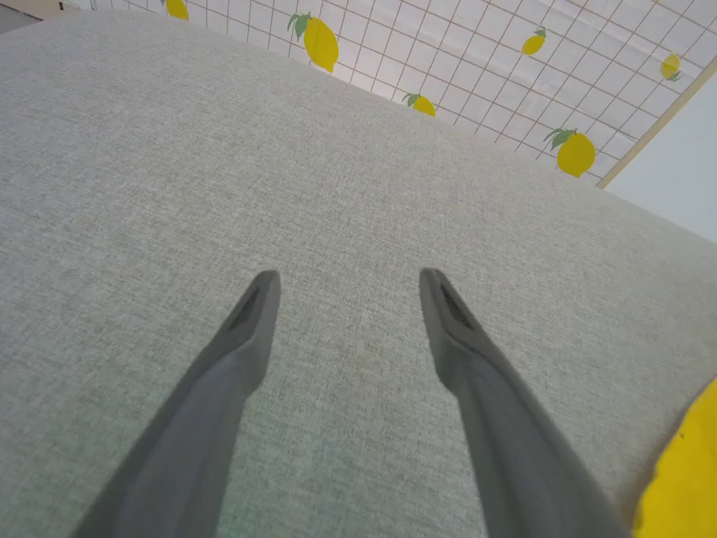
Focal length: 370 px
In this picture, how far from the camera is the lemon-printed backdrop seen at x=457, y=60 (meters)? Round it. 0.71 metres
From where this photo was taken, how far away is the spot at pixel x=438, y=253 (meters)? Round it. 0.18 metres
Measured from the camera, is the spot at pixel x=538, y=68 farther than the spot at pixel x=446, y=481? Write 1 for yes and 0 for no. 1
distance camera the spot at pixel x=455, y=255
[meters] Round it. 0.19 metres
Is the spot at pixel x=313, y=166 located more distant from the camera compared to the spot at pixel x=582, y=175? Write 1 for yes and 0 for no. 0
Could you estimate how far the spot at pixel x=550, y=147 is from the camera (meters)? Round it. 0.79 metres
